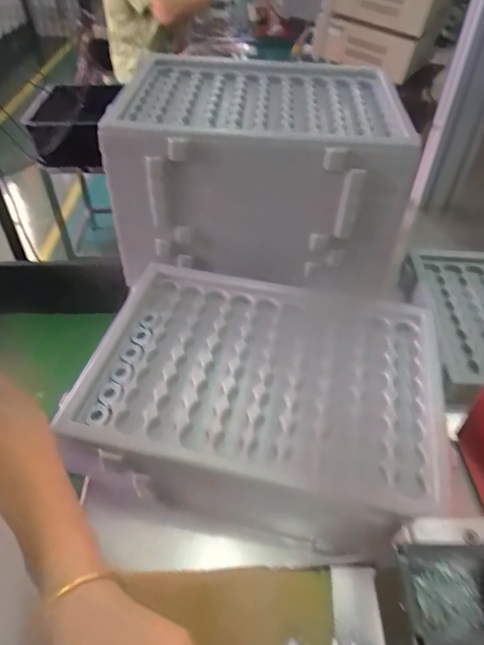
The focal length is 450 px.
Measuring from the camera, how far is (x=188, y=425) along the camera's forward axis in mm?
480

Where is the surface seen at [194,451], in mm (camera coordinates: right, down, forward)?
(-47, 129, 450)

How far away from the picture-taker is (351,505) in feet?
1.35

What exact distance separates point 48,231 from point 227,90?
1419mm

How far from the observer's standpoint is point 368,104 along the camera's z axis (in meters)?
0.68

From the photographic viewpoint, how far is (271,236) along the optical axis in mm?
661

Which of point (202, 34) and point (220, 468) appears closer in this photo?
point (220, 468)

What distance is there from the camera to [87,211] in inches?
89.41

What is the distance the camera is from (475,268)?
2.520 feet

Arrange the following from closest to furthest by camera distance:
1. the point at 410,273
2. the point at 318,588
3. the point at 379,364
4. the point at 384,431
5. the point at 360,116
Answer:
the point at 318,588 < the point at 384,431 < the point at 379,364 < the point at 360,116 < the point at 410,273

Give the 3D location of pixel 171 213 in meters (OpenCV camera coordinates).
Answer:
(-0.099, -0.153, 0.631)

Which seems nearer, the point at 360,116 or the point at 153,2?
the point at 360,116

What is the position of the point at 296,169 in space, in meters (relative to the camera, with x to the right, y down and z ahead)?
(0.070, -0.195, 0.569)

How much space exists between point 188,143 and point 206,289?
0.630ft

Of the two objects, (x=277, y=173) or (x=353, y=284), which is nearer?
(x=277, y=173)

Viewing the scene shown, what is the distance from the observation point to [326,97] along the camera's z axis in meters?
0.72

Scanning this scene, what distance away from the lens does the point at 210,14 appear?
212.2cm

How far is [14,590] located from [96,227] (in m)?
2.24

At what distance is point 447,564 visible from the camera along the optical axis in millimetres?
262

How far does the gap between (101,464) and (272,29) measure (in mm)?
2108

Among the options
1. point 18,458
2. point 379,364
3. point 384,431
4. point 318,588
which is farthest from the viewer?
point 379,364

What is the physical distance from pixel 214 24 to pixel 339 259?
195.2 centimetres

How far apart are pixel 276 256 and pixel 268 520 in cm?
37.4
